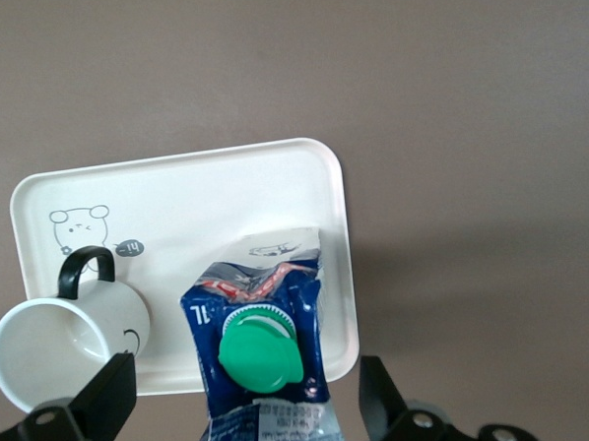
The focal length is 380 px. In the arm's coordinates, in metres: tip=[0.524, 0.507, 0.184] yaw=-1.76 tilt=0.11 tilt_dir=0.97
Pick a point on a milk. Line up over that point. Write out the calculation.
Milk: at (259, 354)
Where the gripper would land: (251, 365)
Offset right in the image ≈ 0.007 m
Offset up in the image ≈ 0.012 m
Image right, in the arm's axes = (cos(yaw), sin(yaw)) = (cos(-1.76), sin(-1.76)) = (-0.188, -0.982)
Image up, in the arm's axes = (-sin(yaw), cos(yaw)) = (0.982, -0.188)
Move = offset right * image right + offset up * image up = 0.007 * (-0.188, -0.982) + 0.012 * (0.982, -0.188) = (0.010, -0.009) m
Target = tip + move = (0.524, 0.507) + (0.010, -0.009) = (0.534, 0.498) m
Length of the move = sqrt(0.010^2 + (-0.009)^2) = 0.013 m
Already lined up (within 0.02 m)? 0.013 < 0.02, so yes
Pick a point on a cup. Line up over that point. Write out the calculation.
Cup: at (58, 345)
Where the gripper would land: (251, 365)
Offset right in the image ≈ -0.203 m
Offset up in the image ≈ -0.058 m (measured parallel to the ground, though from here the point appears above the landing spot)
Image right, in the arm's axes = (cos(yaw), sin(yaw)) = (cos(-1.76), sin(-1.76)) = (-0.188, -0.982)
Image up, in the arm's axes = (-sin(yaw), cos(yaw)) = (0.982, -0.188)
Move = offset right * image right + offset up * image up = -0.203 * (-0.188, -0.982) + (-0.058) * (0.982, -0.188) = (-0.019, 0.210) m
Target = tip + move = (0.524, 0.507) + (-0.019, 0.210) = (0.505, 0.717) m
Length of the move = sqrt((-0.019)^2 + 0.210^2) = 0.211 m
Already lined up (within 0.02 m)? 0.211 >= 0.02, so no
